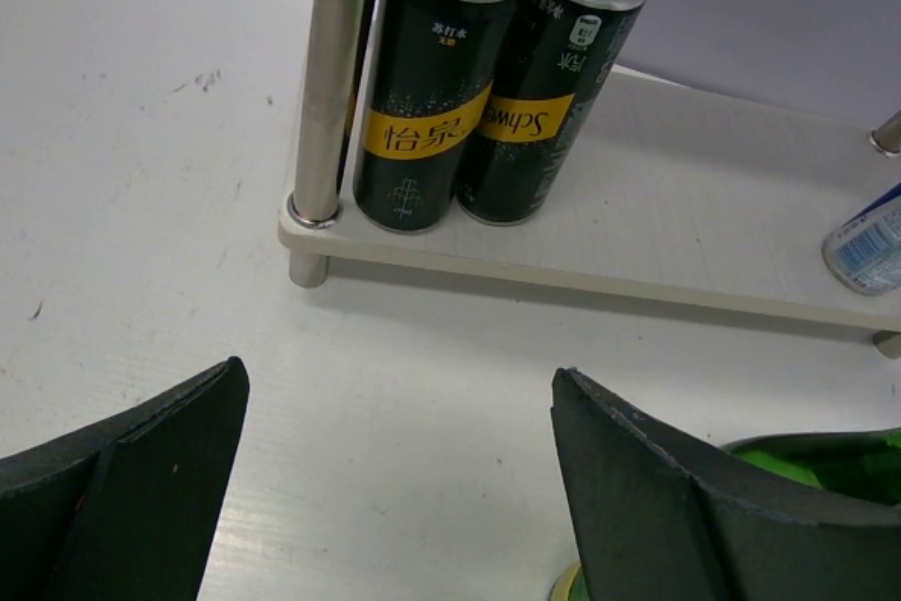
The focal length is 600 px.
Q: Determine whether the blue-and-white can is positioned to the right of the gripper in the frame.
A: Yes
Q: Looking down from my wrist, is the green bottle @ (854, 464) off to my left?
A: No
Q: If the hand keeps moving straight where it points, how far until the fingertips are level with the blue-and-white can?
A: 18.9 centimeters
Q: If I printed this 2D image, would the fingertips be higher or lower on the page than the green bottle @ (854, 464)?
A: Higher
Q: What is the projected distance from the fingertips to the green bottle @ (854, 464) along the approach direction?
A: 2.2 centimeters
